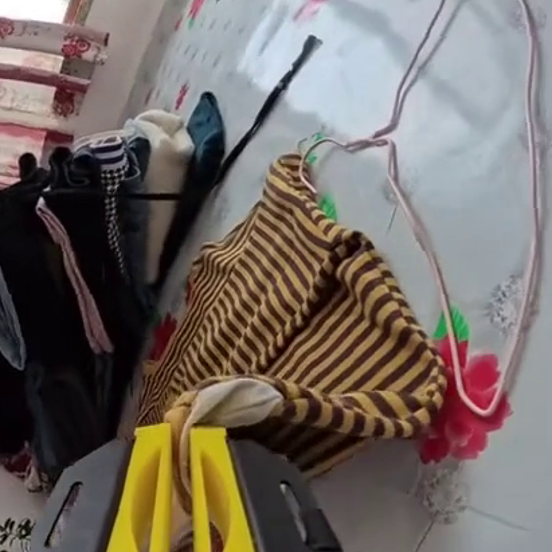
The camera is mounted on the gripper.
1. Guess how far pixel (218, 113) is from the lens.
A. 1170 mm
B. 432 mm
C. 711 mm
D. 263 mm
C. 711 mm
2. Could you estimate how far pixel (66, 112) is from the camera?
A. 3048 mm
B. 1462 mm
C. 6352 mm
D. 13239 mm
B. 1462 mm
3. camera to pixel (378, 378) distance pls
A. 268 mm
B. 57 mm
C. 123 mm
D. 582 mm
A. 268 mm
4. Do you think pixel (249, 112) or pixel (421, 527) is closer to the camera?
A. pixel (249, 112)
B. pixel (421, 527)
B. pixel (421, 527)
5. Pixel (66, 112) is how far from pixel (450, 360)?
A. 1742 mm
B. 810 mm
A. 1742 mm
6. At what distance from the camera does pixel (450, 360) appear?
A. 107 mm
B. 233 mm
B. 233 mm
